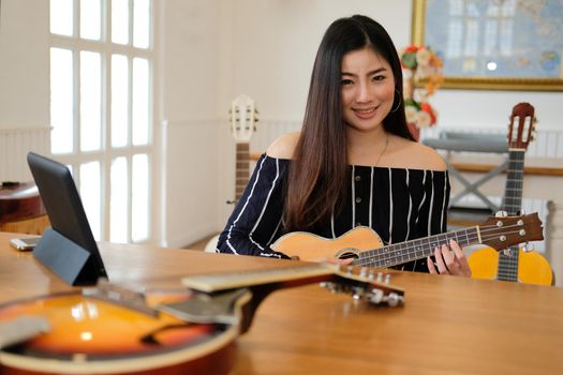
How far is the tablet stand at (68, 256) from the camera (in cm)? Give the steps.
Endpoints: (36, 243), (96, 281)
Physical size ≈ 11.1 cm
Size in the image = √((96 − 36)² + (281 − 243)²) = 71 px
Focal length ≈ 750 px
Depth = focal length × physical size / size in the image = 750 × 11.1 / 71 = 117.3 cm
